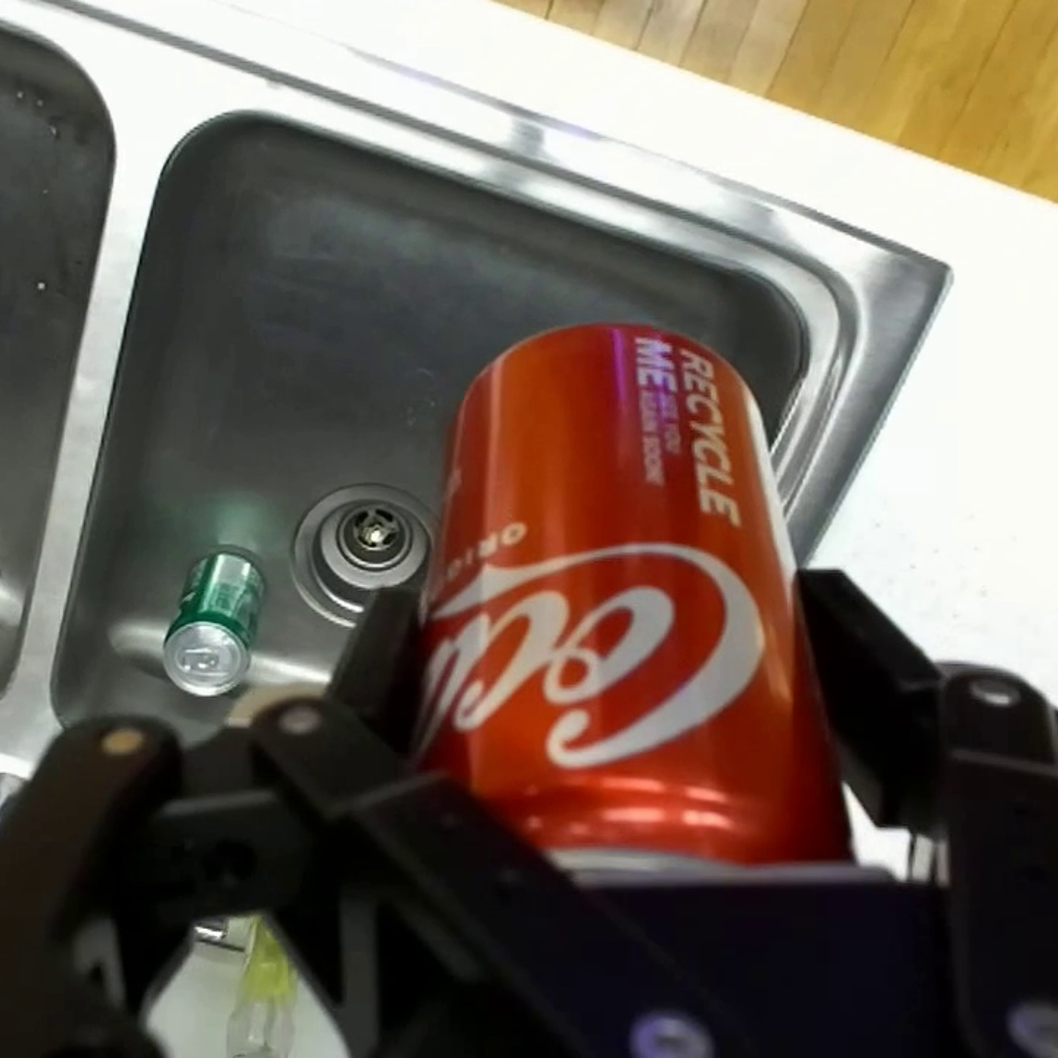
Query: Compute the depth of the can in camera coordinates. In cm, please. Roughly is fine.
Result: 14
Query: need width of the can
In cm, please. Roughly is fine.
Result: 5
